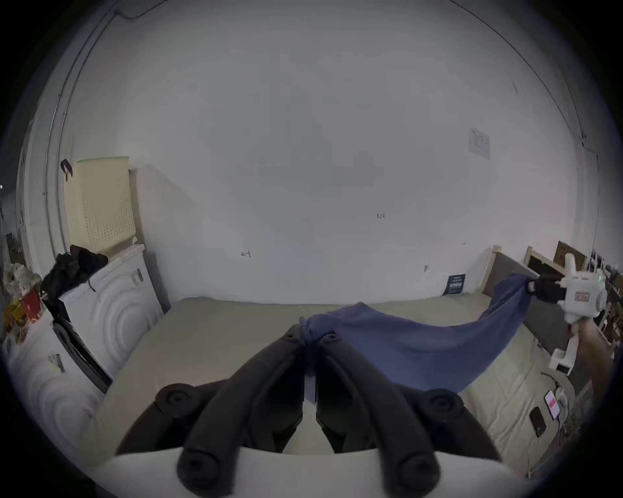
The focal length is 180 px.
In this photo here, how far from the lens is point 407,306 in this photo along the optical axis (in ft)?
2.993

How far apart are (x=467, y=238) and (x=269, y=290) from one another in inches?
47.88

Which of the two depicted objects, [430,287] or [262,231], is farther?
[430,287]

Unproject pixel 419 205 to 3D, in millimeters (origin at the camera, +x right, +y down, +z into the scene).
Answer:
(537, -222, 798)

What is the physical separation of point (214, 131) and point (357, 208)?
757mm

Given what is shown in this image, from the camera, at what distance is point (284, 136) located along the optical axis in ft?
2.245

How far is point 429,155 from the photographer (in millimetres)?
706

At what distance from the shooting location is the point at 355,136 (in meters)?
0.688

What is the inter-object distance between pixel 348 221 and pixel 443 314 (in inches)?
28.98

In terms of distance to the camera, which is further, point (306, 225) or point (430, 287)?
point (430, 287)

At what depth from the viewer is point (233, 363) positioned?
1.797ft

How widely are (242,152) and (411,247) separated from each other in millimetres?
947

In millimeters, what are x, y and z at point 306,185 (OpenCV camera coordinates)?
(-22, -279, 765)

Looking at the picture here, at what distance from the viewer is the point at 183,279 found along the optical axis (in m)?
0.917

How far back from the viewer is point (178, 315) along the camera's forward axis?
737mm

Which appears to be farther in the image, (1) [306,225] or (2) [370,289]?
(2) [370,289]

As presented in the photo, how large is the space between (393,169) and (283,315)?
2.853 ft

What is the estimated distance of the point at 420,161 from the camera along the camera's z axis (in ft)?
2.363

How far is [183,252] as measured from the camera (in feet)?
2.819

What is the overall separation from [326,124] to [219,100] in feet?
1.733

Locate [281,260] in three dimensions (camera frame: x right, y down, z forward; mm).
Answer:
(-147, 52, 884)
